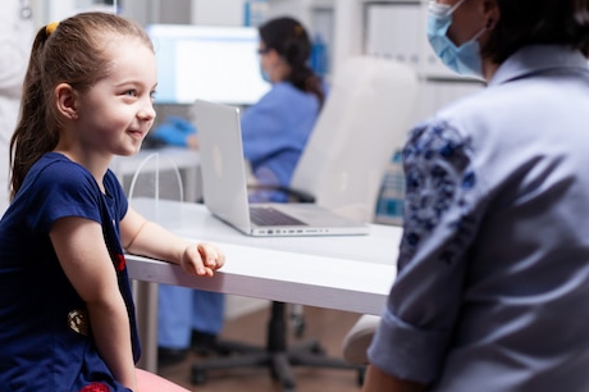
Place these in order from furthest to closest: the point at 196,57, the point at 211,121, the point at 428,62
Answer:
the point at 428,62 → the point at 196,57 → the point at 211,121

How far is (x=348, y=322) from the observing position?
4.33 metres

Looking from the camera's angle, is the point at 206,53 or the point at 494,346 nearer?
the point at 494,346

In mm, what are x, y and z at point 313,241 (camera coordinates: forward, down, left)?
(1986, 86, -35)

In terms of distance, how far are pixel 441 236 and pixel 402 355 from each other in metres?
0.13

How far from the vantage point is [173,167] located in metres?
2.38

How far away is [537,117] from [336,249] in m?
0.90

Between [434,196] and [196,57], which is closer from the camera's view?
[434,196]

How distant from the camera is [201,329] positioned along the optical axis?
381cm

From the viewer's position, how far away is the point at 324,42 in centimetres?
499

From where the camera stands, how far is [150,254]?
1.74 m

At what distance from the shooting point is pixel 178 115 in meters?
3.71

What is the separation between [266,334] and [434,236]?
2.95 m

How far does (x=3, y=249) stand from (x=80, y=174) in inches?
5.7

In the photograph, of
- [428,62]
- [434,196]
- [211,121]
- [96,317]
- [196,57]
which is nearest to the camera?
[434,196]

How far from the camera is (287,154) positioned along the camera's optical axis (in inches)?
143

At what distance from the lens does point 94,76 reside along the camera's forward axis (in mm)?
1495

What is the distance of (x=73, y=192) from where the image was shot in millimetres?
1399

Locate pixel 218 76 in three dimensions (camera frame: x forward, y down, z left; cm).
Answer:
(394, -45, 29)

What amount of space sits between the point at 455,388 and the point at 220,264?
2.16ft

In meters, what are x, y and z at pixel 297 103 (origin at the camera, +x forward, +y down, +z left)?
(3.63, -0.32, -0.01)

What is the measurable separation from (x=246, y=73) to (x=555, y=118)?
299 cm
